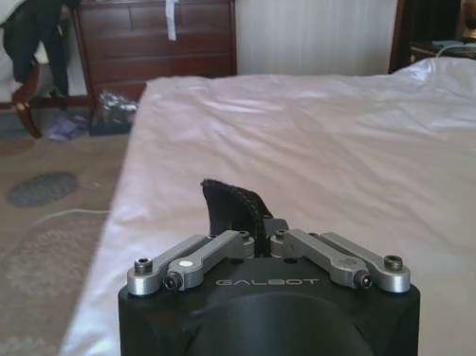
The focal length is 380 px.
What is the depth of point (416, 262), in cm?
51.0
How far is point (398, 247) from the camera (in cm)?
53.5
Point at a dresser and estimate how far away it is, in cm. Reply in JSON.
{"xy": [158, 41], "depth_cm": 277.7}
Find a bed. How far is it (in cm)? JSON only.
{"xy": [329, 154], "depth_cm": 82.7}
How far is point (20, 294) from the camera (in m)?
1.29
